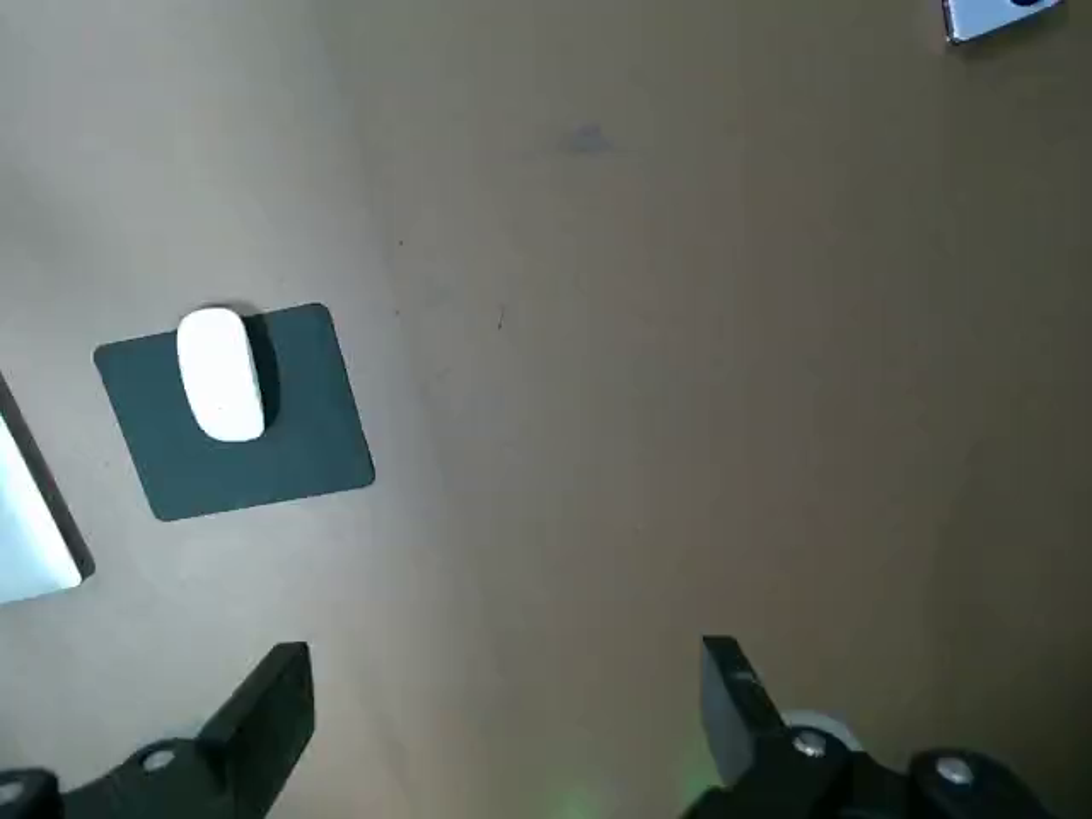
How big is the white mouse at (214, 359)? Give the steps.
Physical span: about 11.0 cm
Edge pixels: (203, 308), (233, 440)
Span in pixels = sqrt((233 - 203)^2 + (440 - 308)^2) = 135 px
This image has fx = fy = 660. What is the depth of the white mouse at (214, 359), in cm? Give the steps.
Depth = focal length * physical span / span in pixels = 660 * 11.0 / 135 = 53.8 cm
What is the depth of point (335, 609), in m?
0.62
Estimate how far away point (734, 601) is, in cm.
60.8
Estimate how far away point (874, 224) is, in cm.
51.8
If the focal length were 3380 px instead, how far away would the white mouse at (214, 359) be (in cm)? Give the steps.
Depth = focal length * physical span / span in pixels = 3380 * 11.0 / 135 = 275.4 cm
